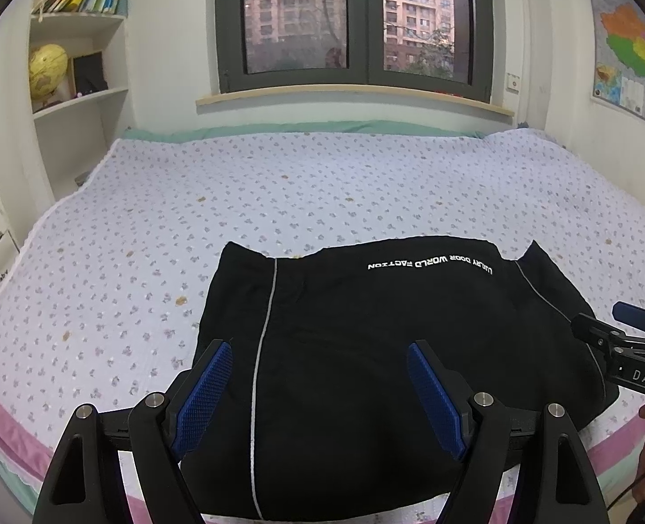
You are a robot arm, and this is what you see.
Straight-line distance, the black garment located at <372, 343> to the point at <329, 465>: 10.9 cm.
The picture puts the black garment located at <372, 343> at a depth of 22.4 cm.
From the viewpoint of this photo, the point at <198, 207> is 56.1 cm away.
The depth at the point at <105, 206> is 57.3 cm.
